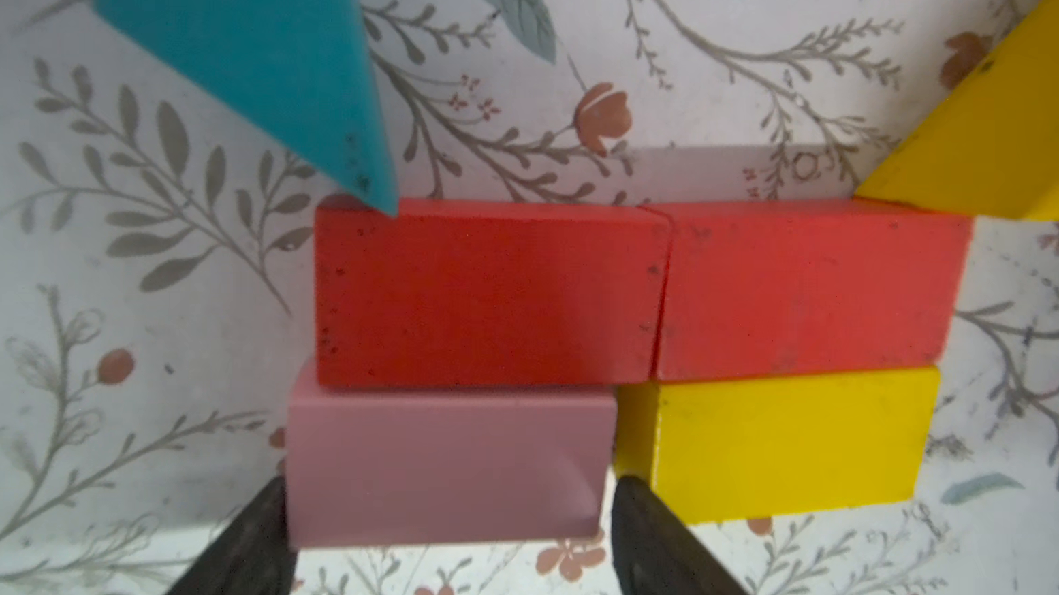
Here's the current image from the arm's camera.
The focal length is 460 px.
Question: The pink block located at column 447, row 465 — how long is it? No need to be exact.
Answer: 2 in

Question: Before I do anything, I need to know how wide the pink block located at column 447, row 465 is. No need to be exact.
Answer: 1 in

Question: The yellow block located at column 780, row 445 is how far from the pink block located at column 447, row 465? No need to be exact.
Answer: 3 in

